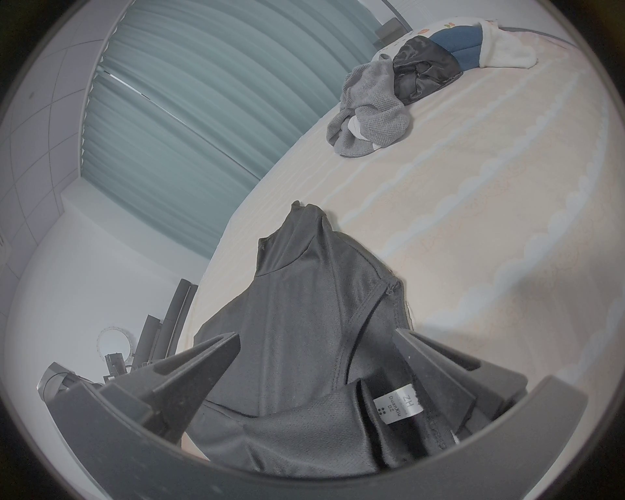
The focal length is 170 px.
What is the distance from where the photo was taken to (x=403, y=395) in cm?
7.8

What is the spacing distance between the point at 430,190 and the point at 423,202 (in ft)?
0.052

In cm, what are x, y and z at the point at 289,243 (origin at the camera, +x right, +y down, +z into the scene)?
(-3.5, -1.0, 26.2)

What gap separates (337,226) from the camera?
0.218 m

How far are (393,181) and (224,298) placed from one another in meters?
0.480

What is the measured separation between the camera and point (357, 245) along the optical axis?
16.4 centimetres

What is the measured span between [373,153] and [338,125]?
166mm

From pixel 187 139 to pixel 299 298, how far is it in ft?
6.101

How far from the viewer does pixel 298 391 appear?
0.424ft

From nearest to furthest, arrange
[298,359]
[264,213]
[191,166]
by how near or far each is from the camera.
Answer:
[298,359] < [264,213] < [191,166]

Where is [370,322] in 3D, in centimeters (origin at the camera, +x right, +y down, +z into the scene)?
(4.6, 5.6, 12.3)

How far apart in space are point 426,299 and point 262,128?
1.588 meters

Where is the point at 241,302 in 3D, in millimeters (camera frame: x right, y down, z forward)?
(-142, 104, 314)

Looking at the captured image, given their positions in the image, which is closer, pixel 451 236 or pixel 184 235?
pixel 451 236

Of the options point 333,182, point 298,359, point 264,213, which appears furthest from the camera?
point 264,213

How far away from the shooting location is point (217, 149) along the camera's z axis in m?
1.283

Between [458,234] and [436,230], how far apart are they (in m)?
0.019

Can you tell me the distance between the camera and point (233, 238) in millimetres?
794

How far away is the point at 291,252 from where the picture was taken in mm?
250

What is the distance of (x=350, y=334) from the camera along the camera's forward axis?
125 millimetres

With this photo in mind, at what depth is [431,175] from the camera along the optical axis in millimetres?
145

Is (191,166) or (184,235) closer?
(191,166)

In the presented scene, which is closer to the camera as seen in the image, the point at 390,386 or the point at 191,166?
the point at 390,386
